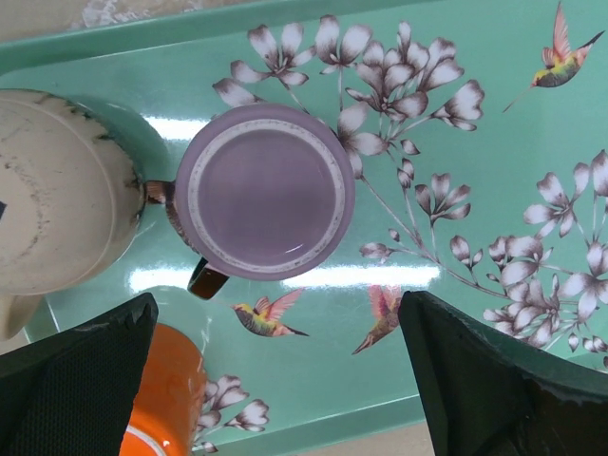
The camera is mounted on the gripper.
Query: What lateral direction should the gripper take to retreat from the mug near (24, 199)?
[A] right
[B] left
Result: [A]
Query: i need to know: does the green floral tray near (504, 220) go farther from the camera or closer to the camera when it's moved to the mug?
[A] closer
[B] farther
Result: [A]
Query: Toward which side of the frame must the mug be moved to get to the green floral tray near (504, 220)? Select left or right.
[A] left
[B] right
Result: [B]
